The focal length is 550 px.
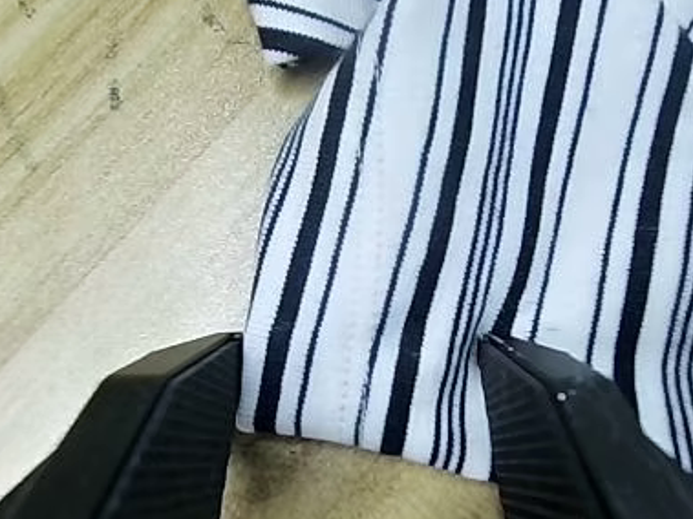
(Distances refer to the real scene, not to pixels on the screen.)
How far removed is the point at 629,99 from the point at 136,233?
98mm

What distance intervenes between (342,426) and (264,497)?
0.020 meters

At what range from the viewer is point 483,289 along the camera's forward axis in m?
0.099

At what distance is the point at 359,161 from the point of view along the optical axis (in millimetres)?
102

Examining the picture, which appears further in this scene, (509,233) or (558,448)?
(509,233)

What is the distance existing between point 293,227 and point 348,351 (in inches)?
0.98

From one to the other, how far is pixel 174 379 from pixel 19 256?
0.191 ft

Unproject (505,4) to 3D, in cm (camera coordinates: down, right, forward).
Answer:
(-4.7, 3.0, 10.8)

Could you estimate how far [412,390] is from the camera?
3.73 inches

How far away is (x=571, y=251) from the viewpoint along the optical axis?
0.102 meters

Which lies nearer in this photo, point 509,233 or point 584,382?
point 584,382

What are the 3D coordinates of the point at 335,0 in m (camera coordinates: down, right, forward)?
(-0.049, -0.002, 0.113)

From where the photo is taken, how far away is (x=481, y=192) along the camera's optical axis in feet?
0.335

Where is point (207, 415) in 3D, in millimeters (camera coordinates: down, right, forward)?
(23, -20, 80)

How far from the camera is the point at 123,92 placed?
0.118m

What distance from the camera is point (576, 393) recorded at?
67 millimetres

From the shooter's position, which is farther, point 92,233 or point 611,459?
point 92,233

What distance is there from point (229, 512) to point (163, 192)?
0.062 metres

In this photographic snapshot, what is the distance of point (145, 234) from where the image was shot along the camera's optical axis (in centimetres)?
11.0

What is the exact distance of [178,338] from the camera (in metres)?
0.104

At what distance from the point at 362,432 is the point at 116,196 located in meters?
0.066
